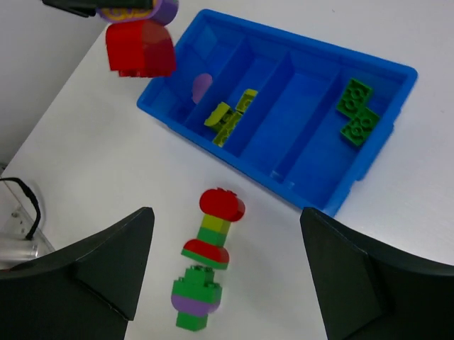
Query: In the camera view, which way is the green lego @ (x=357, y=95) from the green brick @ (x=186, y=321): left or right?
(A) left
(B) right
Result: B
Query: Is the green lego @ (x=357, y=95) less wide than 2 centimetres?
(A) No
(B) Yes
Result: A
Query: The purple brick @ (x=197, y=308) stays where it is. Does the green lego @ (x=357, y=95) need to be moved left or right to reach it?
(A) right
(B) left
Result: B
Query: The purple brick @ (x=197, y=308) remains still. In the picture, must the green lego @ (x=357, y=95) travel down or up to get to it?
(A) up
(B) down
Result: B
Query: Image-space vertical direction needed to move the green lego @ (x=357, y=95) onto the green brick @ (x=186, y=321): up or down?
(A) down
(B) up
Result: A
